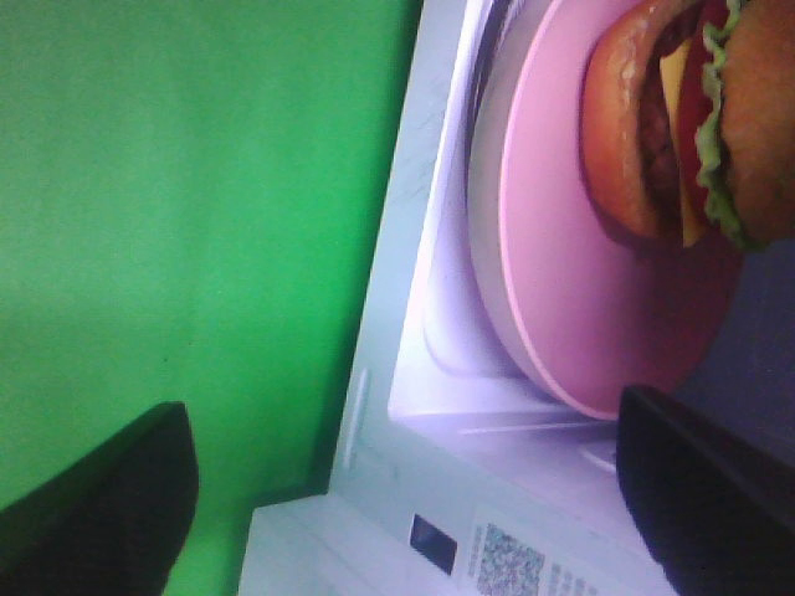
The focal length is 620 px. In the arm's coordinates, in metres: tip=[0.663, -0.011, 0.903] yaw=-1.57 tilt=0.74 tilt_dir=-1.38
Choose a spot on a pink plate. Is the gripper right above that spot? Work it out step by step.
Pink plate: at (598, 309)
Going straight down, the gripper lands at: (135, 297)
Offset right in the image ≈ 0.190 m
Offset up in the image ≈ -0.026 m
Image right, in the arm's axes = (cos(yaw), sin(yaw)) = (cos(-1.57), sin(-1.57)) = (0.001, -1.000)
Image up, in the arm's axes = (-sin(yaw), cos(yaw)) = (1.000, 0.001)
Move = offset right × image right + offset up × image up = 0.190 × (0.001, -1.000) + (-0.026) × (1.000, 0.001) = (-0.026, -0.190) m
Target = tip + move = (0.663, -0.011) + (-0.026, -0.190) = (0.637, -0.201) m
Distance to move = √((-0.026)² + (-0.190)²) = 0.192 m
Lined up (within 0.02 m)? 0.192 ≥ 0.02, so no
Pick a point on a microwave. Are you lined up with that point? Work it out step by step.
Microwave: at (473, 487)
Going straight down, the gripper lands at: (135, 297)
Offset right in the image ≈ 0.064 m
Offset up in the image ≈ -0.053 m
Image right, in the arm's axes = (cos(yaw), sin(yaw)) = (cos(-1.57), sin(-1.57)) = (0.001, -1.000)
Image up, in the arm's axes = (-sin(yaw), cos(yaw)) = (1.000, 0.001)
Move = offset right × image right + offset up × image up = 0.064 × (0.001, -1.000) + (-0.053) × (1.000, 0.001) = (-0.053, -0.064) m
Target = tip + move = (0.663, -0.011) + (-0.053, -0.064) = (0.610, -0.075) m
Distance to move = √((-0.053)² + (-0.064)²) = 0.083 m
Lined up (within 0.02 m)? 0.083 ≥ 0.02, so no
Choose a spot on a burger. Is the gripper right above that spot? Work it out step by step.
Burger: at (688, 123)
Going straight down, the gripper lands at: (135, 297)
Offset right in the image ≈ 0.167 m
Offset up in the image ≈ 0.061 m
Image right, in the arm's axes = (cos(yaw), sin(yaw)) = (cos(-1.57), sin(-1.57)) = (0.001, -1.000)
Image up, in the arm's axes = (-sin(yaw), cos(yaw)) = (1.000, 0.001)
Move = offset right × image right + offset up × image up = 0.167 × (0.001, -1.000) + 0.061 × (1.000, 0.001) = (0.061, -0.167) m
Target = tip + move = (0.663, -0.011) + (0.061, -0.167) = (0.724, -0.178) m
Distance to move = √(0.061² + (-0.167)²) = 0.178 m
Lined up (within 0.02 m)? 0.178 ≥ 0.02, so no
